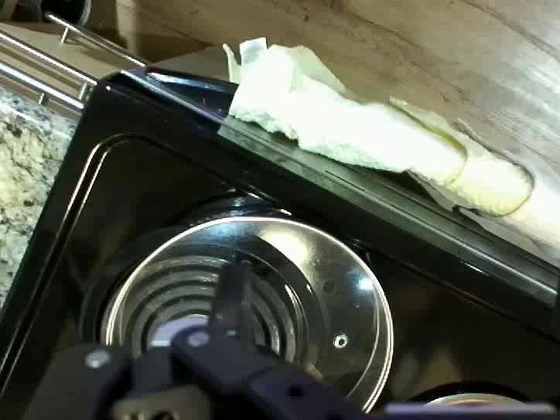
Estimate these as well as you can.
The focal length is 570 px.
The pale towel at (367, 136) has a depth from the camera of 47.1 cm.
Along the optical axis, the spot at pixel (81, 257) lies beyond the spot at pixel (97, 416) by 32.9 cm.
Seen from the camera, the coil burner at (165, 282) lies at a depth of 41.3 cm.
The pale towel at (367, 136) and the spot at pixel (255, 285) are 15.9 cm apart.
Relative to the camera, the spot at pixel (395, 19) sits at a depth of 122.0 cm.
